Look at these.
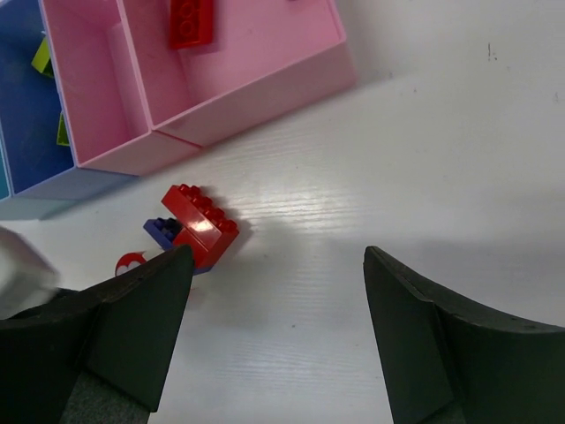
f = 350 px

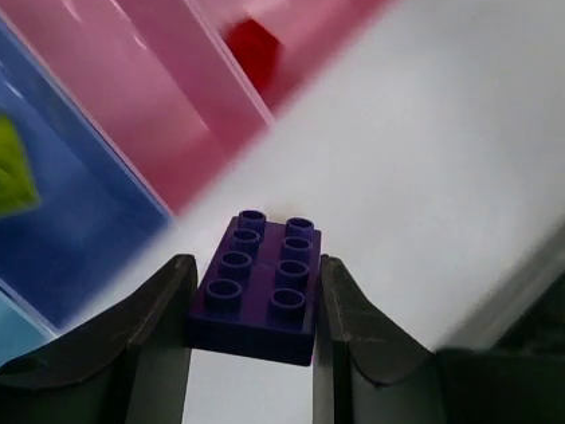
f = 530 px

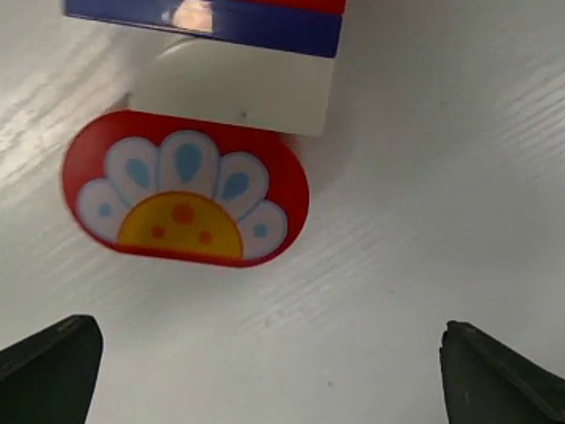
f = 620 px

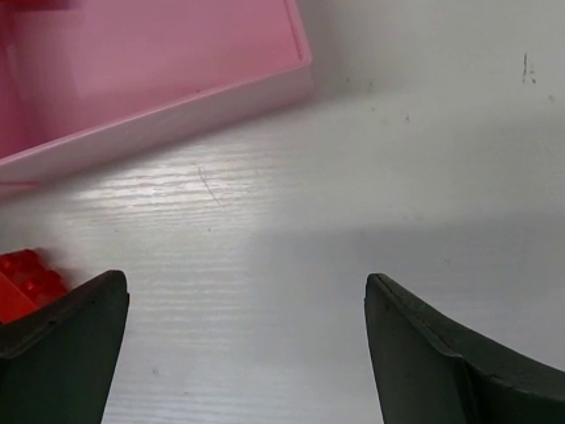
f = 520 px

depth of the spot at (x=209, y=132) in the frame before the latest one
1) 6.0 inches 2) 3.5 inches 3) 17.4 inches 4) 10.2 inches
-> 1
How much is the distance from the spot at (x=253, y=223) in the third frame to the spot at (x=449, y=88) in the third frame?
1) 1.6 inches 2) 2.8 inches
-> 2
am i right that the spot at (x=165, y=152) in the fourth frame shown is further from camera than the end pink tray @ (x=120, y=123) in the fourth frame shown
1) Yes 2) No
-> 1
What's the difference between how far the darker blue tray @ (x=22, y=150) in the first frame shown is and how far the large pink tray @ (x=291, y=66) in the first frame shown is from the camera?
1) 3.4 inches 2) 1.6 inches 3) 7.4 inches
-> 1
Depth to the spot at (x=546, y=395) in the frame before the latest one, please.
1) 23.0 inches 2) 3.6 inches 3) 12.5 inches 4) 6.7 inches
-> 2
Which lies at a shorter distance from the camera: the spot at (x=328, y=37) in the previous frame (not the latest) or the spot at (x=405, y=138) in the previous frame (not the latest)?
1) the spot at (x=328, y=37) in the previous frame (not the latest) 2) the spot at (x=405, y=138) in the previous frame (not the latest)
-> 1
